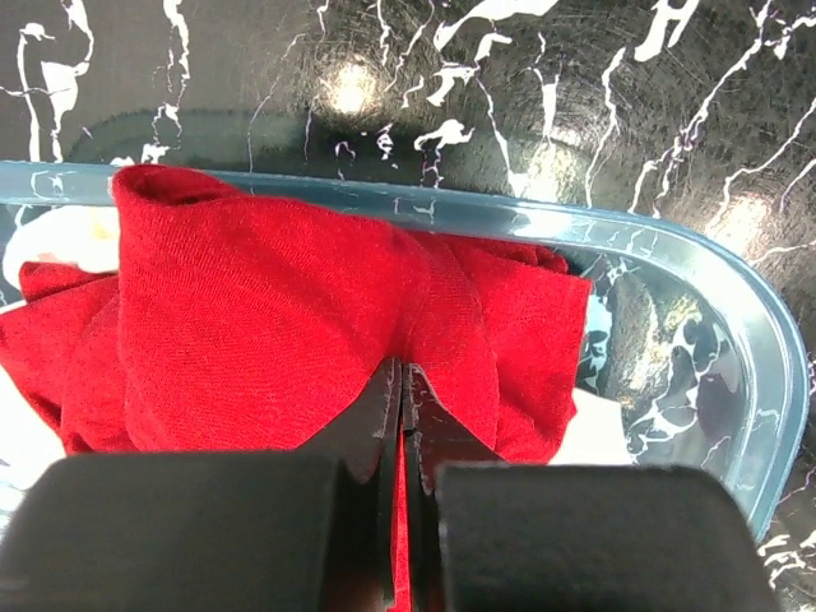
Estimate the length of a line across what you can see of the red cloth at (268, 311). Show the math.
Physical size ≈ 22.0 cm
Opposite edges: (22, 307), (583, 318)
Size in pixels = √((583 - 22)² + (318 - 307)²) = 561 px
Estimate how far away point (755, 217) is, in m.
0.202
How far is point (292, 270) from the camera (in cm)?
13.8
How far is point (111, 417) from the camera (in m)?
0.195
